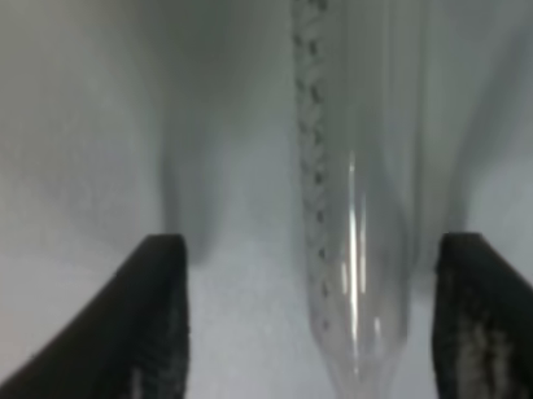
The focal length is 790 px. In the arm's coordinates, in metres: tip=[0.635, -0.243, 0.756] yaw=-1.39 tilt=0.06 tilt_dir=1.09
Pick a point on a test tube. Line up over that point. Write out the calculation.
Test tube: pixel (350, 100)
Spot straight below the gripper: (302, 254)
Offset right in the image ≈ 0.006 m
Offset up in the image ≈ 0.027 m
Image right, in the arm's axes = (cos(yaw), sin(yaw)) = (cos(-1.39), sin(-1.39)) = (0.180, -0.984)
Image up, in the arm's axes = (-sin(yaw), cos(yaw)) = (0.984, 0.180)
Move = offset right × image right + offset up × image up = 0.006 × (0.180, -0.984) + 0.027 × (0.984, 0.180) = (0.028, -0.001) m
Target = tip + move = (0.635, -0.243) + (0.028, -0.001) = (0.663, -0.244) m
Length of the move = √(0.028² + (-0.001)²) = 0.028 m
Lined up before moving (within 0.02 m)? 0.028 ≥ 0.02, so no
